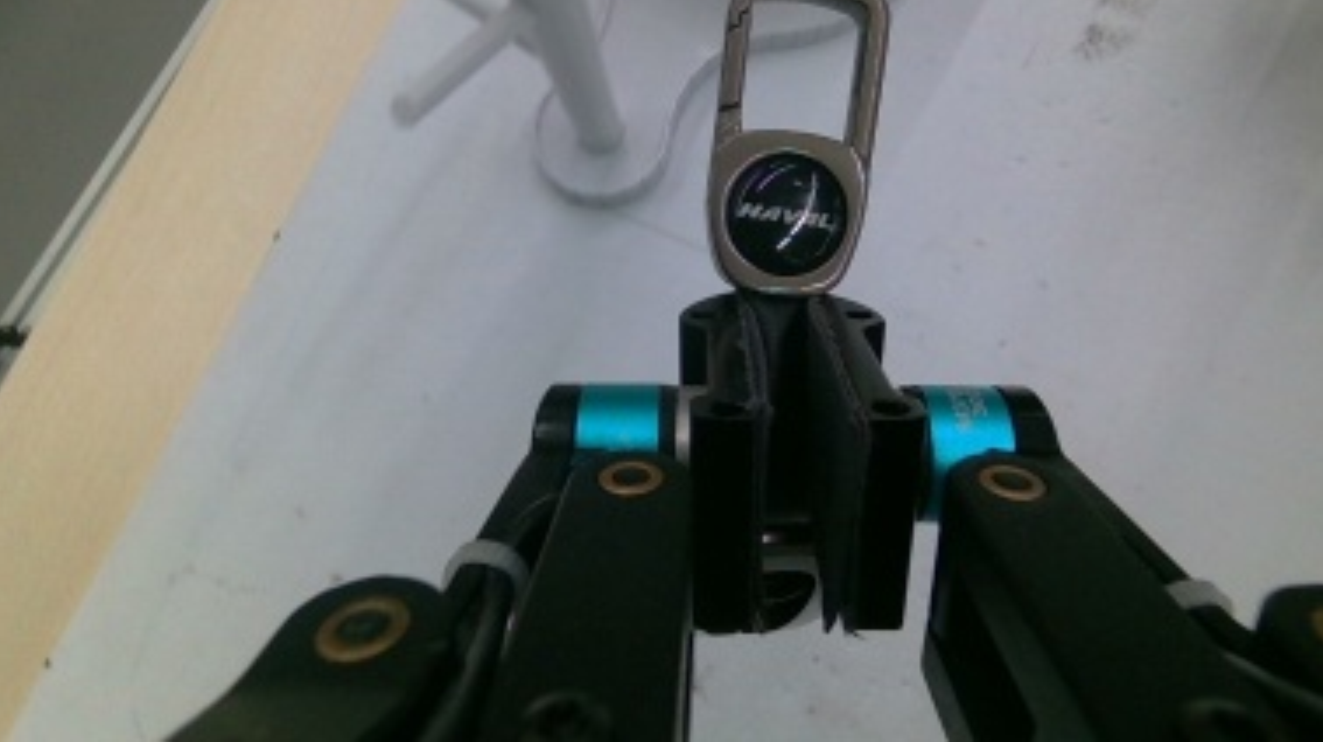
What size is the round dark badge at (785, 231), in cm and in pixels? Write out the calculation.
True size: about 1.8 cm
Endpoints: (785, 155), (785, 274)
Size in pixels = 274 - 155 = 119 px
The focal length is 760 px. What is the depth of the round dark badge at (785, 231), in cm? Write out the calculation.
Distance from the camera = focal length * true size / size in pixels = 760 * 1.8 / 119 = 11.5 cm
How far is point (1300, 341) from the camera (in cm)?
32.9
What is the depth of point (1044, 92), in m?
0.345
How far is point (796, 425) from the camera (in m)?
0.103
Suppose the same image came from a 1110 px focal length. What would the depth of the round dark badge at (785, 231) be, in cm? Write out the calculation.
Distance from the camera = focal length * true size / size in pixels = 1110 * 1.8 / 119 = 16.8 cm
